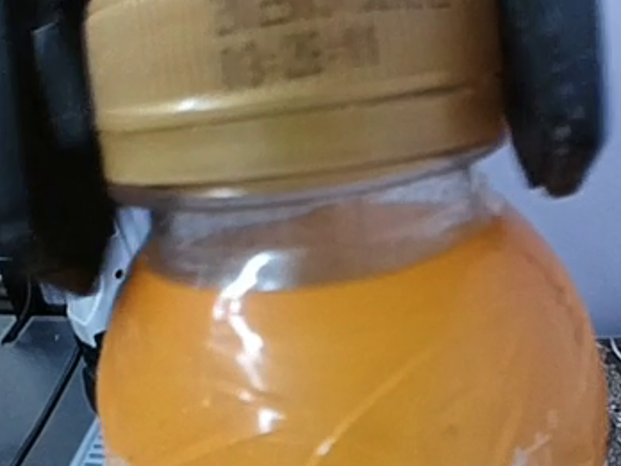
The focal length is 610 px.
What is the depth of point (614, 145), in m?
0.527
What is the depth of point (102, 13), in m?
0.044
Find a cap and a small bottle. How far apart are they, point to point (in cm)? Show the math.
Cap: pixel (273, 66), depth: about 4.3 cm
Small bottle: pixel (352, 406), depth: about 4.9 cm
Offset in the image plane: about 2.6 cm
Depth offset = 4.9 - 4.3 = 0.6 cm
Straight-line distance = sqrt(offset in the image plane^2 + depth offset^2) = sqrt(2.6^2 + 0.6^2) = 2.7 cm
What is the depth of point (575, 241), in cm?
58.3
